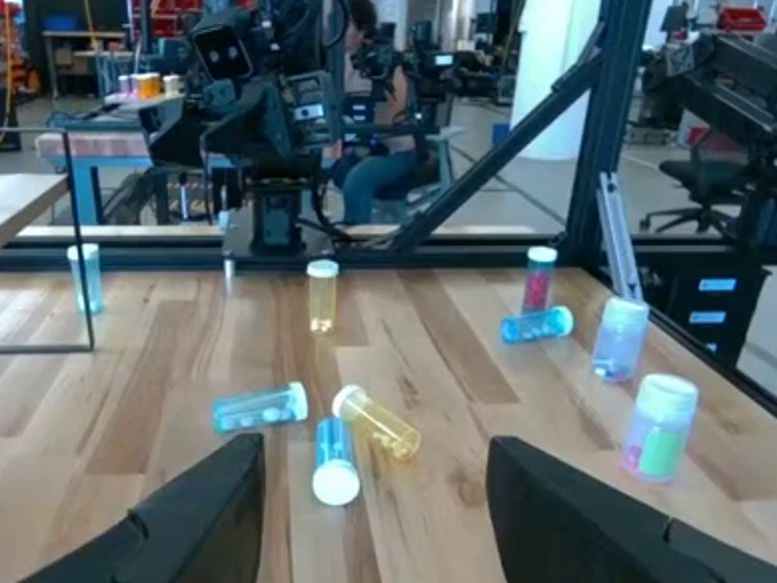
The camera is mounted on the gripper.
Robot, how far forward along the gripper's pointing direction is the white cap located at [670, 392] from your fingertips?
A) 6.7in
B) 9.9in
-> B)
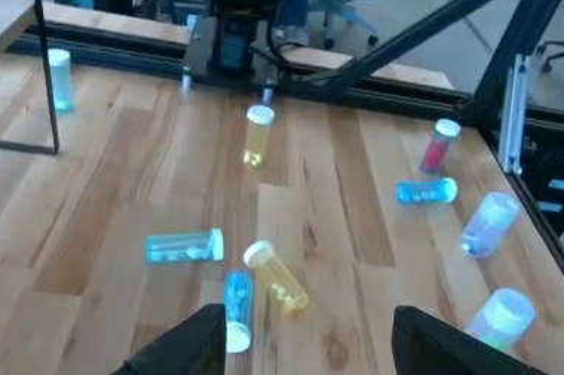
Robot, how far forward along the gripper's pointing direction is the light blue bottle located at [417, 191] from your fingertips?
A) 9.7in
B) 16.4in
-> B)
